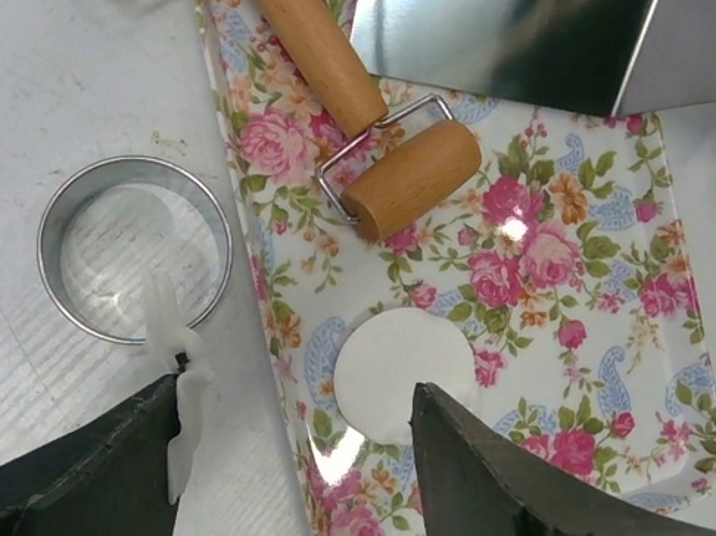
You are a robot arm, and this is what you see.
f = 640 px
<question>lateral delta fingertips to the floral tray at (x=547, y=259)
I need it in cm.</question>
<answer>11.4cm to the right</answer>
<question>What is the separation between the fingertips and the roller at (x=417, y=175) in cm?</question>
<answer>14.7cm</answer>
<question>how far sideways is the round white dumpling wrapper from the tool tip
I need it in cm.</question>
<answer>4.1cm to the right</answer>
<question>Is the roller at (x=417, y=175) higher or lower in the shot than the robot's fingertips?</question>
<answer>higher</answer>
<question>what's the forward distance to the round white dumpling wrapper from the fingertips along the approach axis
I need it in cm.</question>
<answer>8.9cm</answer>
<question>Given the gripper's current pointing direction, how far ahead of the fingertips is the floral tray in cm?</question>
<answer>13.9cm</answer>
